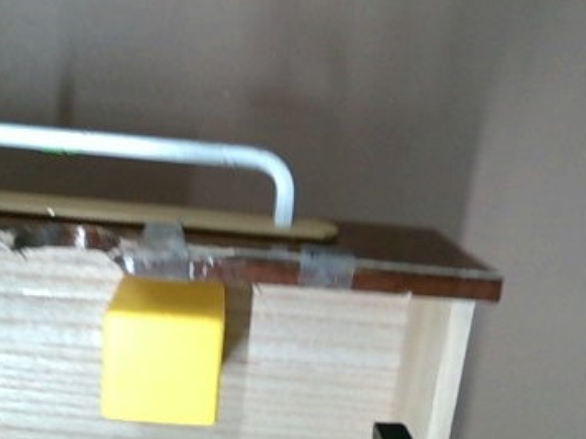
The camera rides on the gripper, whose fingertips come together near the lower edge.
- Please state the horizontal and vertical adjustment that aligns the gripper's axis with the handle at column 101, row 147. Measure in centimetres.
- left by 4.2 centimetres, up by 7.2 centimetres
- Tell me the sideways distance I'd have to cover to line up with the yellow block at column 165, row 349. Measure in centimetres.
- left by 1.5 centimetres
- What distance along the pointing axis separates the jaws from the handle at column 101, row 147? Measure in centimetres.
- 10.7 centimetres
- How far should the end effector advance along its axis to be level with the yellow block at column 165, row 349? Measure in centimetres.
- 9.7 centimetres
